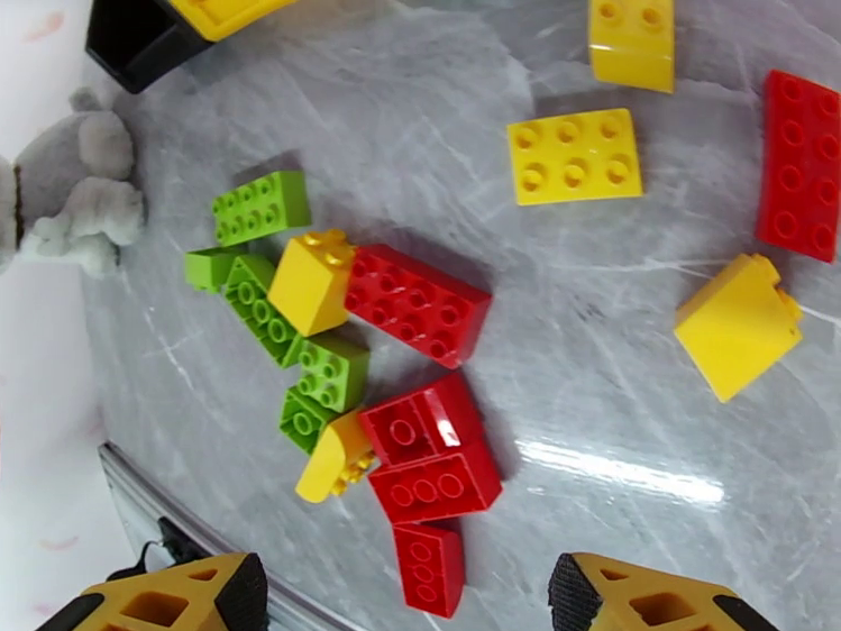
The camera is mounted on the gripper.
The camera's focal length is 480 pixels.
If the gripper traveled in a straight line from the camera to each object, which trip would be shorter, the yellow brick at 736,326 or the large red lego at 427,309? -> The yellow brick
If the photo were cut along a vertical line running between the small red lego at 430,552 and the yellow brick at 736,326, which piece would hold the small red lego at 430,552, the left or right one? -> Left
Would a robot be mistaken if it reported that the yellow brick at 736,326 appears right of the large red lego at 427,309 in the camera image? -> No
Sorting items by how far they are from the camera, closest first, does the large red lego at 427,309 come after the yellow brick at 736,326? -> Yes
